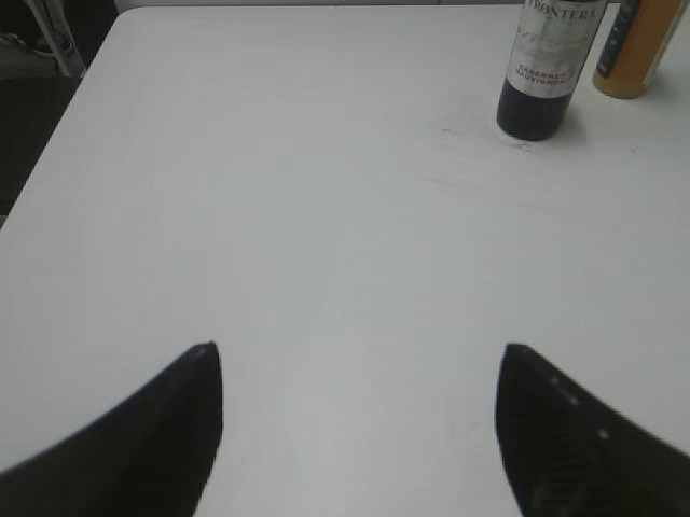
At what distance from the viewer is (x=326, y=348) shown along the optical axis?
1.153 feet

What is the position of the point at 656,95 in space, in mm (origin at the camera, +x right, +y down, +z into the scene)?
(298, -143, 518)

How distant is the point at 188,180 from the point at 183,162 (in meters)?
0.03

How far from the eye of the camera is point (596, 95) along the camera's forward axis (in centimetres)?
51.9

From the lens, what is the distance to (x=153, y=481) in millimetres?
84

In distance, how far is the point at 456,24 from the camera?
609 mm

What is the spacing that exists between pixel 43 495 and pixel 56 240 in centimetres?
40.1

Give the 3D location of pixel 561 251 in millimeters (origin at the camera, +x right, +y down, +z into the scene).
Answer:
(159, 6, 398)

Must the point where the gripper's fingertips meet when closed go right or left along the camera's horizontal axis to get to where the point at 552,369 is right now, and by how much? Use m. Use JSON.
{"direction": "right", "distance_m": 0.037}

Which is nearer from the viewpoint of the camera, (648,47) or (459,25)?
(648,47)

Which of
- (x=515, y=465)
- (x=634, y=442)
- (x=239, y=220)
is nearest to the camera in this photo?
(x=634, y=442)

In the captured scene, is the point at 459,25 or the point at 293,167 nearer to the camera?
the point at 293,167

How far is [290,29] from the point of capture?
609 mm

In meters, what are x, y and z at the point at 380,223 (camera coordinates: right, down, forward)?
(0.025, -0.016, 0.420)

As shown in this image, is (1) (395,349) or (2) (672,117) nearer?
(1) (395,349)

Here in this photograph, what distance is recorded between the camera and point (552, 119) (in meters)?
0.46

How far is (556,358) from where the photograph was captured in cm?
34.3

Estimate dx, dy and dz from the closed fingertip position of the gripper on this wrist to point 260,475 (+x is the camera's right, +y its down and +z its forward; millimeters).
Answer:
(-52, 100, 183)

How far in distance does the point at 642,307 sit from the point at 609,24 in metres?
0.38

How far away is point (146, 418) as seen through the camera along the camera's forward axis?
0.280 ft

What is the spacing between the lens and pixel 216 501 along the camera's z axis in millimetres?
295

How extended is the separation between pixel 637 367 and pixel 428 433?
14.2 cm

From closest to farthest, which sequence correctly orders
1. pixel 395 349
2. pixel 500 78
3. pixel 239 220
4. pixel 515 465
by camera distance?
pixel 515 465
pixel 395 349
pixel 239 220
pixel 500 78

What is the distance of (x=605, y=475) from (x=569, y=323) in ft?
1.01

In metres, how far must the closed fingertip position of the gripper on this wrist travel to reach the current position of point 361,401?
0.22

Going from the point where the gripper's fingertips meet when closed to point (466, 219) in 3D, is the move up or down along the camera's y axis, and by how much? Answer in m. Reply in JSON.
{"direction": "up", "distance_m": 0.051}

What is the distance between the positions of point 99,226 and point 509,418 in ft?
1.29
